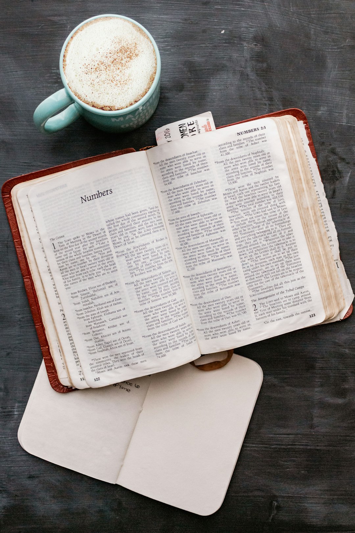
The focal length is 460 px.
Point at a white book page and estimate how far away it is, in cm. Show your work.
Location: (236, 235)
Endpoints: (209, 133), (263, 337)
Size in pixels = √((263 - 209)² + (337 - 133)²) = 211 px
Real size ≈ 20.6 cm
Depth = focal length · real size / size in pixels = 460 · 20.6 / 211 = 44.9 cm
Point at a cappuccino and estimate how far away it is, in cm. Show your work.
Location: (109, 63)
Endpoints: (93, 19), (125, 107)
Size in pixels = √((125 - 93)² + (107 - 19)²) = 94 px
Real size ≈ 7.8 cm
Depth = focal length · real size / size in pixels = 460 · 7.8 / 94 = 38.2 cm
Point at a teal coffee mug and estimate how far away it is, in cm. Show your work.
Location: (94, 112)
Endpoints: (35, 124), (160, 67)
Size in pixels = √((160 - 35)² + (124 - 67)²) = 137 px
Real size ≈ 11.9 cm
Depth = focal length · real size / size in pixels = 460 · 11.9 / 137 = 40.0 cm
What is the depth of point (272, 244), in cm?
45.4
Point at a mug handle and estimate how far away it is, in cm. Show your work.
Location: (53, 109)
Endpoints: (36, 126), (72, 100)
Size in pixels = √((72 - 36)² + (126 - 100)²) = 44 px
Real size ≈ 3.8 cm
Depth = focal length · real size / size in pixels = 460 · 3.8 / 44 = 39.7 cm
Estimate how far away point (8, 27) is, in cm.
46.7
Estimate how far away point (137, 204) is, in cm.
44.3
